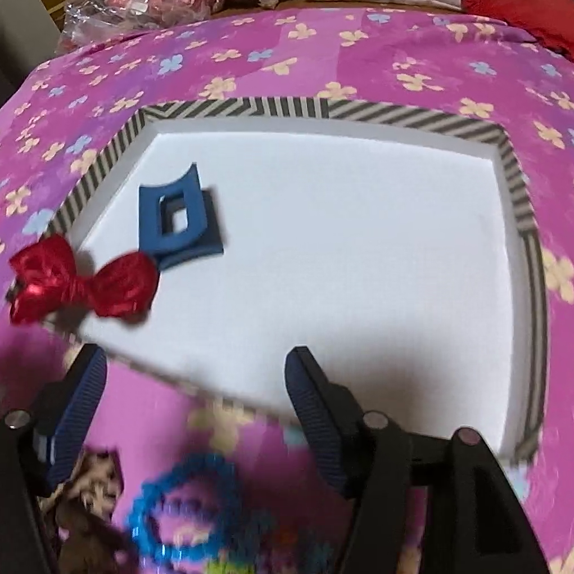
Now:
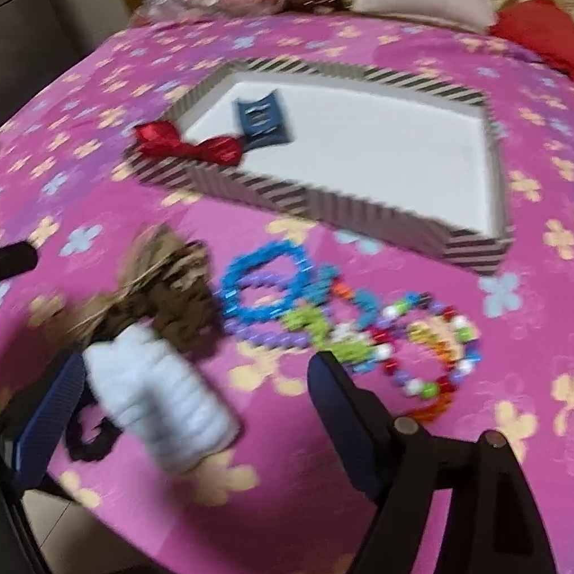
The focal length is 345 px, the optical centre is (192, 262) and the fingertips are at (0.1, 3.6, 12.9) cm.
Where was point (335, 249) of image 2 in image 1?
[281, 460]
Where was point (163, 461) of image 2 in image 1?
out of view
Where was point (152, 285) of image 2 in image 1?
[57, 507]
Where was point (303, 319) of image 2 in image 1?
[231, 571]
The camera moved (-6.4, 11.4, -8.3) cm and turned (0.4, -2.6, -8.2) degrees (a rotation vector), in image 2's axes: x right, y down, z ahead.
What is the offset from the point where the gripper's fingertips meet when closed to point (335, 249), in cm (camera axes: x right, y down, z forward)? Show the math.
Match in image 1: (281, 460)
Lens distortion: too large to triangulate
Depth ~ 22.6 cm
Right of the camera ~ 10.0 cm
Down from the camera ~ -0.9 cm
From the fingertips = (right, down, depth) - fingertips = (10.0, -0.9, 22.6) - (0.1, 3.6, 12.9) = (9.9, -4.5, 9.7) cm
If I closed now, would that point be between the fingertips? no
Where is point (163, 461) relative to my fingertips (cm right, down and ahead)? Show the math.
Match in image 1: out of view, so can't triangulate
Depth ~ 15.4 cm
Right of the camera ~ -1.4 cm
Down from the camera ~ 10.1 cm
From the fingertips = (right, down, depth) - fingertips = (-1.4, 10.1, 15.4) - (0.1, 3.6, 12.9) = (-1.5, 6.5, 2.5) cm
If I closed now, would that point be between the fingertips? no
